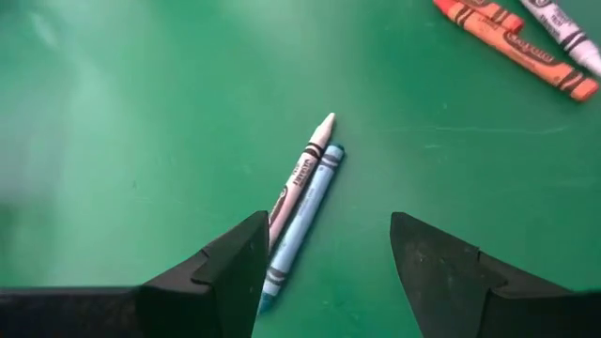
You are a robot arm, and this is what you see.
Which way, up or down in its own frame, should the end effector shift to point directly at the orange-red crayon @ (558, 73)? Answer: Up
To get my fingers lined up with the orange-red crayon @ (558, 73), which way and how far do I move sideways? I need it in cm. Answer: 10.3 centimetres to the right
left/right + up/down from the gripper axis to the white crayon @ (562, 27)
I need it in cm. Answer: 11.1 centimetres to the right, 7.1 centimetres up
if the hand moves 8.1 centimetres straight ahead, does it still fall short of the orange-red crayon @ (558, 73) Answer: No
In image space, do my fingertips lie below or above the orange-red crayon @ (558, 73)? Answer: Below
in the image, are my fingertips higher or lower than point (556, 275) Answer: Higher
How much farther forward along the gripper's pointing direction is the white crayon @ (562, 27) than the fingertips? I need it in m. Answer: 0.060 metres
